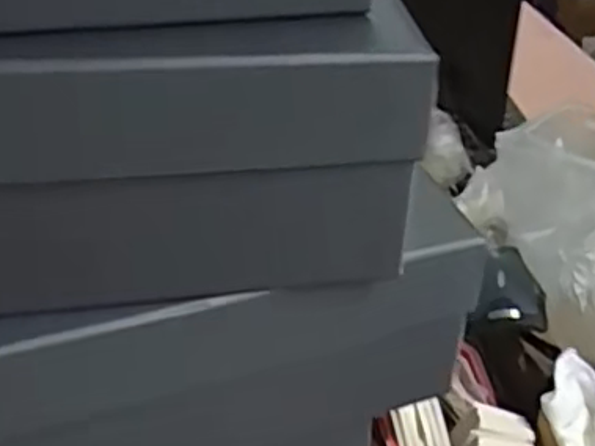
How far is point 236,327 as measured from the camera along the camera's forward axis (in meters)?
0.34

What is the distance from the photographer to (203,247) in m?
0.32

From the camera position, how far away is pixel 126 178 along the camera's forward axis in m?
0.29

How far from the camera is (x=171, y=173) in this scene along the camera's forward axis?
0.29 metres

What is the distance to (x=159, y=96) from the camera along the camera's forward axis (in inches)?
10.92

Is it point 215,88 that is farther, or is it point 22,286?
point 22,286

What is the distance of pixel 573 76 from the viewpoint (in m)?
1.05

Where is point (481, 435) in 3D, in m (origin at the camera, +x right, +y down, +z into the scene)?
(0.134, 0.156, 0.649)

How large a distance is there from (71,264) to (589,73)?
0.90 m

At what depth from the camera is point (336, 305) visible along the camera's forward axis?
0.35m

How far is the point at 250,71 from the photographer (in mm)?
278

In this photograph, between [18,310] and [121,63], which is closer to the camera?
[121,63]

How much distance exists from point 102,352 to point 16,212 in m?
0.06

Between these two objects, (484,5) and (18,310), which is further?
(484,5)

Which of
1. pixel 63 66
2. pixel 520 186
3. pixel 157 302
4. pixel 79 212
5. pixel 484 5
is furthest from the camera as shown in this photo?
pixel 484 5

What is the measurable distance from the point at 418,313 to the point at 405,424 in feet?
1.15

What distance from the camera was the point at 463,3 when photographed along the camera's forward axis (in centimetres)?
94.3

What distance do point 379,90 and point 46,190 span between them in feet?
0.35

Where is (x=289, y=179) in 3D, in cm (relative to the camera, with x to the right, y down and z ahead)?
(-0.2, -1.5, 30.3)

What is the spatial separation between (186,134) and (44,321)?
0.289ft

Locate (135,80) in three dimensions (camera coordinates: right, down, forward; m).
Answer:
(-0.047, -0.042, 0.273)

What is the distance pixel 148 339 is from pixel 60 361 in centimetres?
3.0

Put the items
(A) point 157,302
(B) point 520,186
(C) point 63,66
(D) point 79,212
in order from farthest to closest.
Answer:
(B) point 520,186, (A) point 157,302, (D) point 79,212, (C) point 63,66
